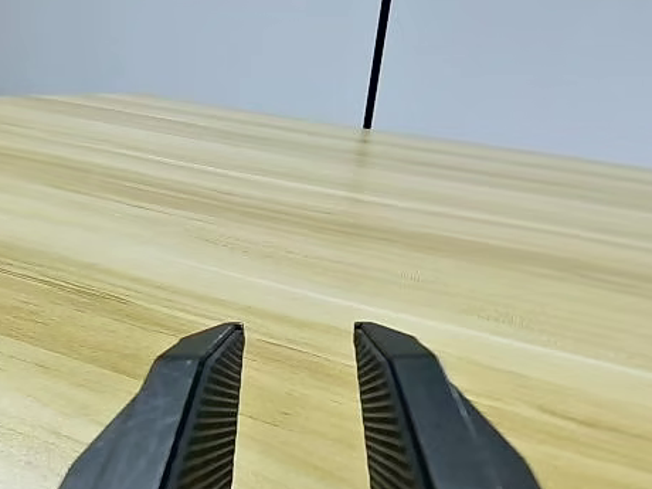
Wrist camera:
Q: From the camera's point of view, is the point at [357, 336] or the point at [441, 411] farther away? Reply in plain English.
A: For the point at [441, 411] versus the point at [357, 336], the deeper object is the point at [357, 336].
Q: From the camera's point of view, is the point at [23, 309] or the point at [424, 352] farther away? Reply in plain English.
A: For the point at [424, 352] versus the point at [23, 309], the deeper object is the point at [23, 309].
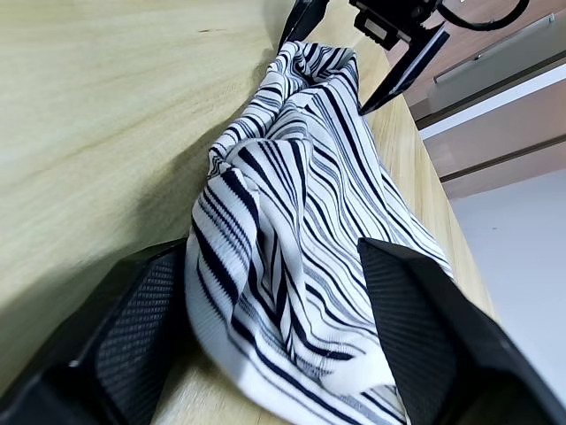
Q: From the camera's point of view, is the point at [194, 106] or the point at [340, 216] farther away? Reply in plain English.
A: For the point at [340, 216] versus the point at [194, 106], the deeper object is the point at [340, 216].
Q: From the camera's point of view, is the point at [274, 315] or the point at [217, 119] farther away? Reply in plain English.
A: For the point at [217, 119] versus the point at [274, 315], the deeper object is the point at [217, 119].
